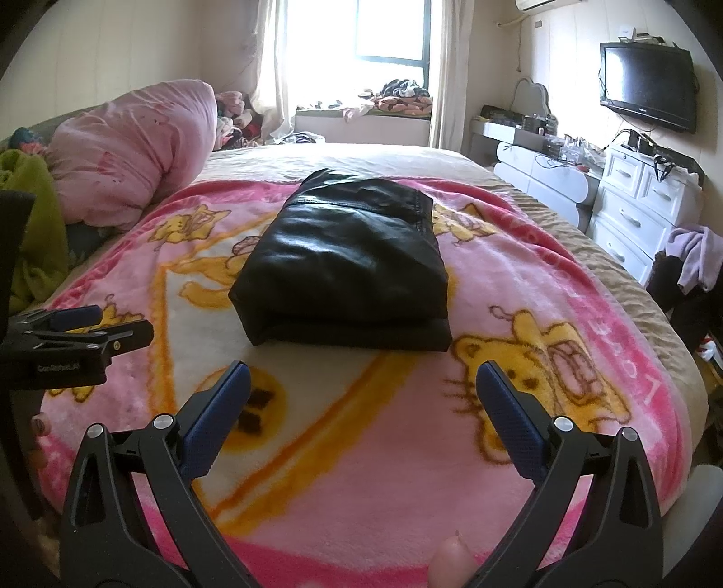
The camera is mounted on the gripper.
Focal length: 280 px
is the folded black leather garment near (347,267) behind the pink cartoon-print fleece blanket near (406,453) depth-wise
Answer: Yes.
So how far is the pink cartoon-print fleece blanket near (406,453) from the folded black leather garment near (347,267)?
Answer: 6.4 inches.
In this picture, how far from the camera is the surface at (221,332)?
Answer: 11.0 inches.
